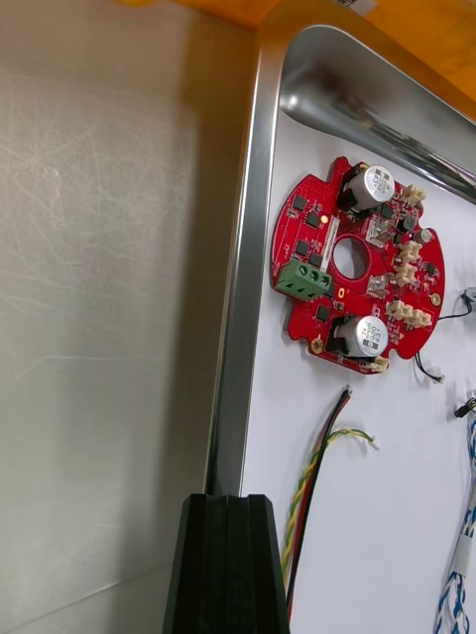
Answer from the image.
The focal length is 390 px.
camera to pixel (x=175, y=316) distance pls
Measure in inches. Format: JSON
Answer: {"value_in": 5.3}
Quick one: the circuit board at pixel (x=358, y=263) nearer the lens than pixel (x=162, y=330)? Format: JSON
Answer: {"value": false}
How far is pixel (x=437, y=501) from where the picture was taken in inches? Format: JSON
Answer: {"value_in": 8.1}
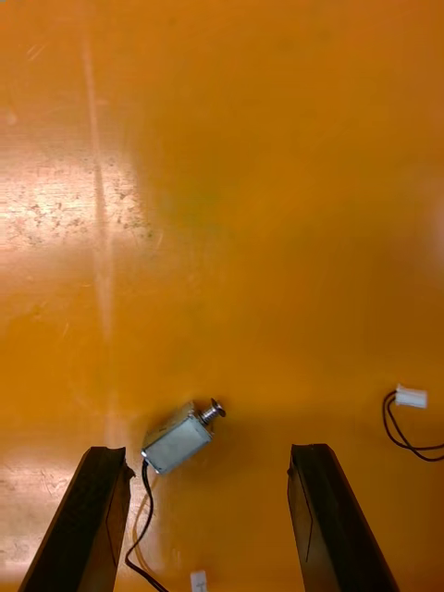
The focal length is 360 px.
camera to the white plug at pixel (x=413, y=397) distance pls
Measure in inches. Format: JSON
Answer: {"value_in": 4.4}
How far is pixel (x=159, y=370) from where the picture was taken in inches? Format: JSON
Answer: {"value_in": 4.7}
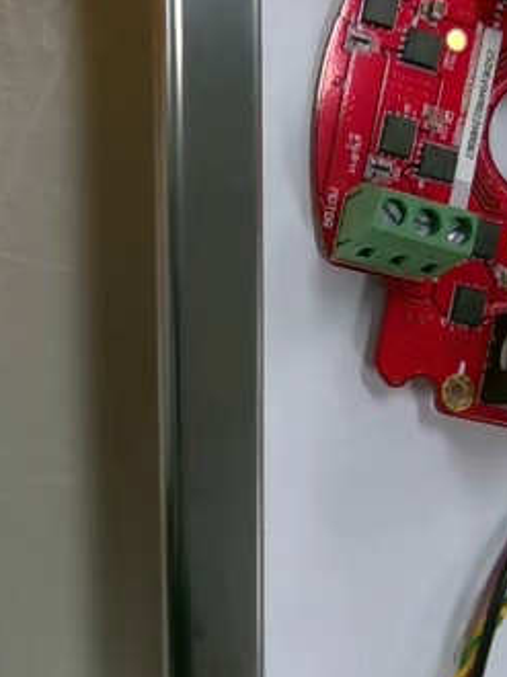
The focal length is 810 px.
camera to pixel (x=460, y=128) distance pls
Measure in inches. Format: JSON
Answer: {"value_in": 5.3}
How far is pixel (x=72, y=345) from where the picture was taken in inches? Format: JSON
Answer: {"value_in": 4.4}
